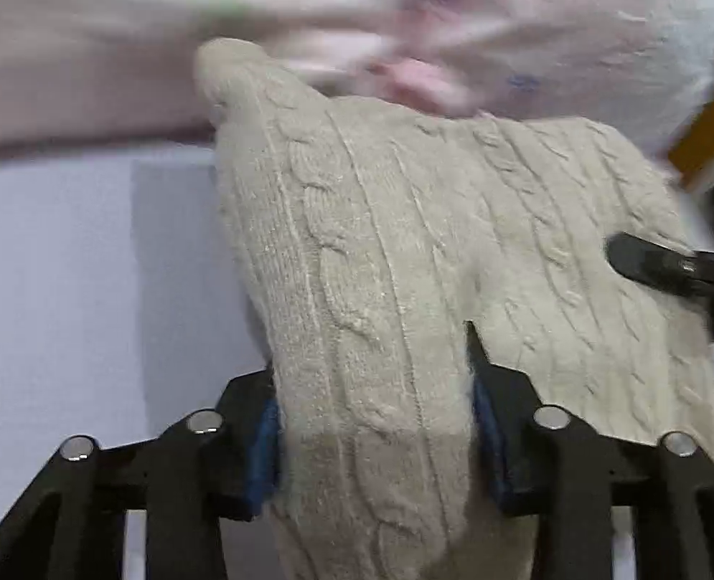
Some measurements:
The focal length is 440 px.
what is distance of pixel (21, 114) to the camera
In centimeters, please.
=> It's roughly 16.6 cm from the lens.
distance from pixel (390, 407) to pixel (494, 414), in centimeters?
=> They're about 2.1 cm apart.
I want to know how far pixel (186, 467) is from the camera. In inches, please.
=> Roughly 2.7 in from the viewpoint.
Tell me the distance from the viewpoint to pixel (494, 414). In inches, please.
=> Its depth is about 3.4 in.
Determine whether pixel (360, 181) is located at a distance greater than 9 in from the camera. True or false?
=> False
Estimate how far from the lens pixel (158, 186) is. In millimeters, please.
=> Estimated at 194 mm.
